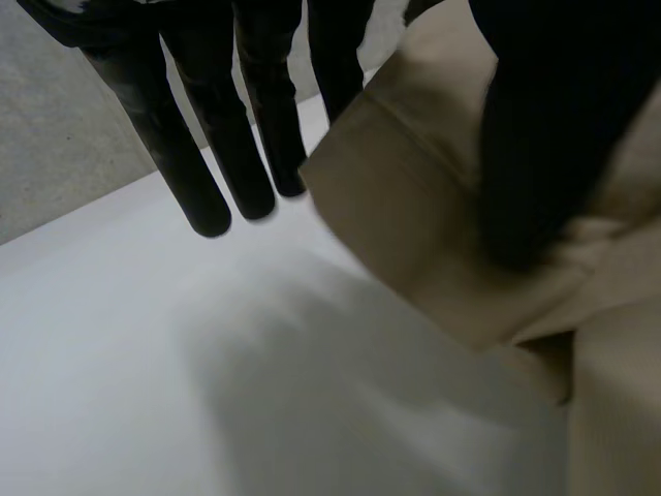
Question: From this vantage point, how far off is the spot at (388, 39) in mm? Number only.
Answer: 761

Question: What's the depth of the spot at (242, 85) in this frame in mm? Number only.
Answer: 641

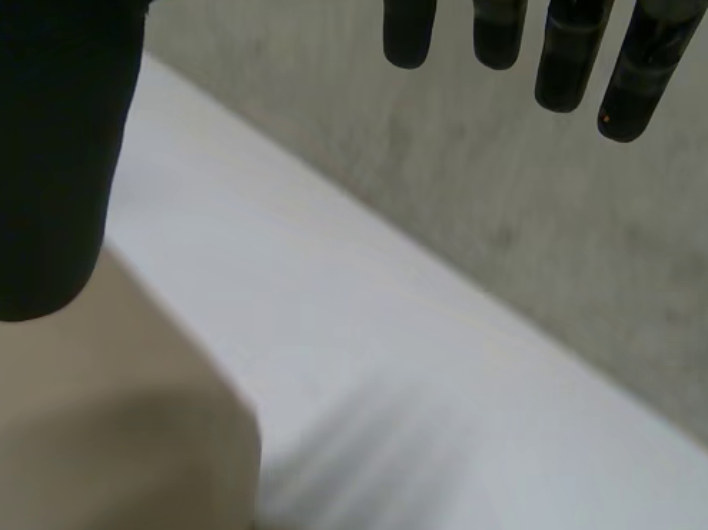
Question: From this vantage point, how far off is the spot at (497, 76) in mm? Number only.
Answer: 615

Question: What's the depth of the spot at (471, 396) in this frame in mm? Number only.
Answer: 536

